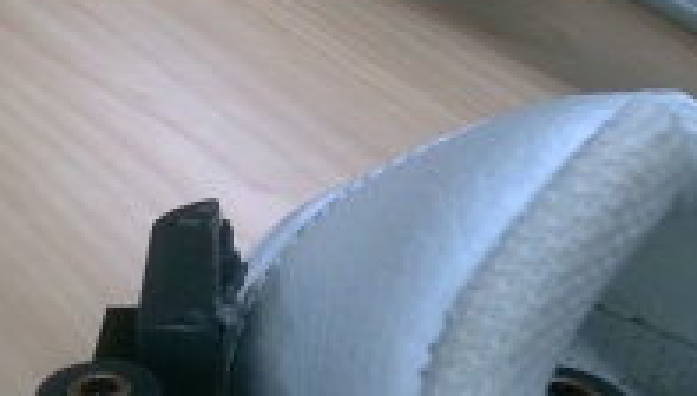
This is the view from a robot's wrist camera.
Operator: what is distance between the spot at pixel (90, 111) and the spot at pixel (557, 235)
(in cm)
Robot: Just about 19.6cm.
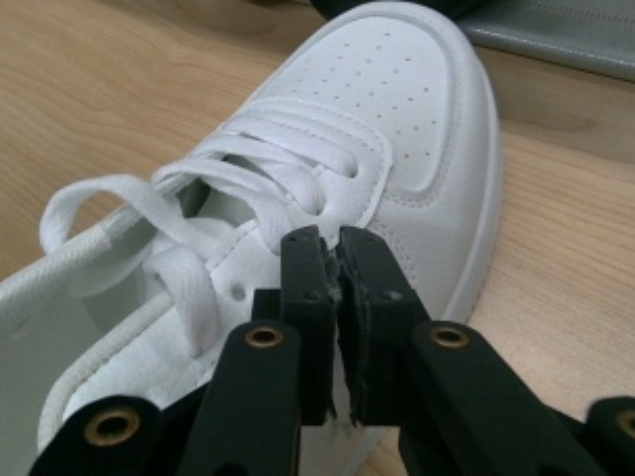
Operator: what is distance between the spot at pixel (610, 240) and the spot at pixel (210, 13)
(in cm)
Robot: Just about 25.7cm.
